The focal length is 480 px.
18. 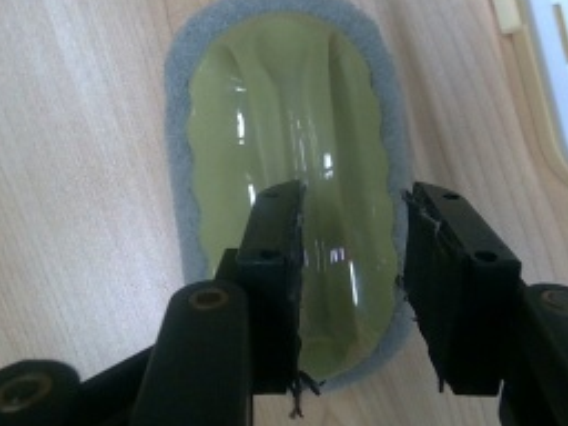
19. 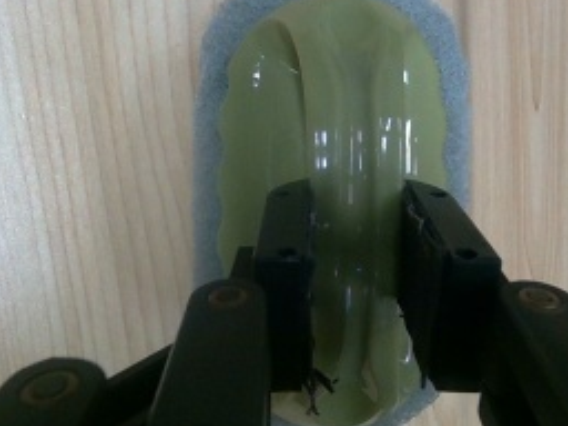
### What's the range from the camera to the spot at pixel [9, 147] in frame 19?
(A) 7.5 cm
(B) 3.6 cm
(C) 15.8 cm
C

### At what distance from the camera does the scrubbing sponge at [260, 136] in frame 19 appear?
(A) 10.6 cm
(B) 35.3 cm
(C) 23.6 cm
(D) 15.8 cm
A

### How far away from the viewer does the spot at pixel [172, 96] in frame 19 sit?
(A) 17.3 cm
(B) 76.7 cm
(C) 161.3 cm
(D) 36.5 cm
A

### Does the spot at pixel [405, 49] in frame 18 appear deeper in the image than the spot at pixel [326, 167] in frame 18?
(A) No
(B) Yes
B

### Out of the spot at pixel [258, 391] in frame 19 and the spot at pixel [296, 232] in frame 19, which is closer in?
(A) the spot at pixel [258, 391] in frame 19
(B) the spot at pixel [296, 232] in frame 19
A

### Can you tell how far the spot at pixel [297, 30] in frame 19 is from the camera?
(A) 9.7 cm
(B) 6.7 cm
A

